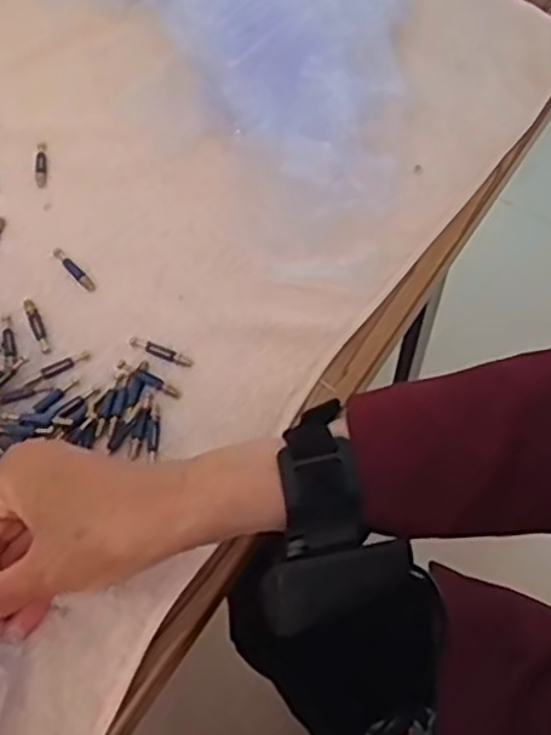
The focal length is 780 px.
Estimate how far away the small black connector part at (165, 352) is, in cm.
47.1
